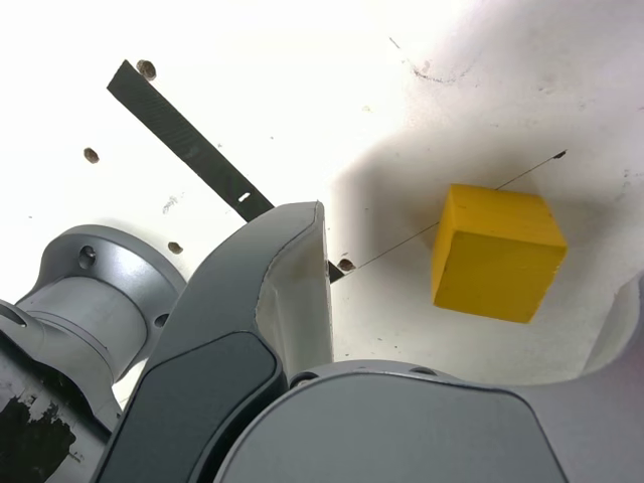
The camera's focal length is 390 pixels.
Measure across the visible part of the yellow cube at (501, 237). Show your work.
Actual span: about 5.4 cm
Opposite edges: (487, 316), (510, 193)
Apparent span = sqrt((510 - 487)^2 + (316 - 193)^2) = 125 px
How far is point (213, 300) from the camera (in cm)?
8.3
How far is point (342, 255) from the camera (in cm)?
21.2
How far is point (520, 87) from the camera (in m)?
0.15
